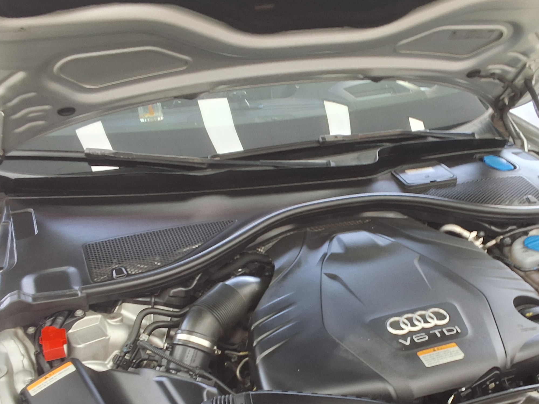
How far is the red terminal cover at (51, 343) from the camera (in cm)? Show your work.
Edge pixels: (51, 325), (51, 361)
True size ≈ 6.1 cm
Apparent size = 361 − 325 = 36 px
Focal length ≈ 710 px
Distance from the camera = focal length × true size ÷ apparent size = 710 × 6.1 ÷ 36 = 120.3 cm
